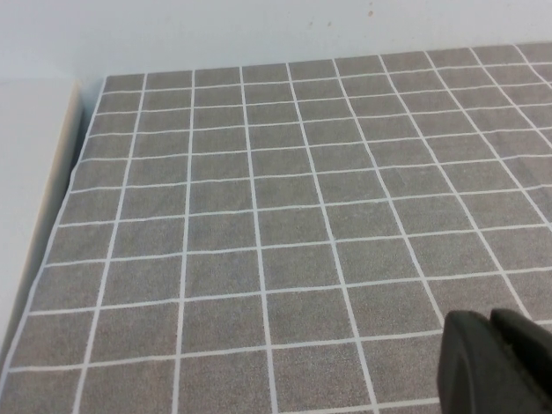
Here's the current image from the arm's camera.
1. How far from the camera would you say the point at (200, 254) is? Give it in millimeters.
Around 361 mm.
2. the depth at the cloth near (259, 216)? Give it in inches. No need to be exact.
It's roughly 15 in from the lens.
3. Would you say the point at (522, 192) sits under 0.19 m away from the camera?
No
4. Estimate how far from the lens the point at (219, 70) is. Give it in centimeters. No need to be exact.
Maybe 58 cm.
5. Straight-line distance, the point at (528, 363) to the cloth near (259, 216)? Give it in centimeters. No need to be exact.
My estimate is 31 cm.
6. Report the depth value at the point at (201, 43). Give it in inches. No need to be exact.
About 22 in from the camera.
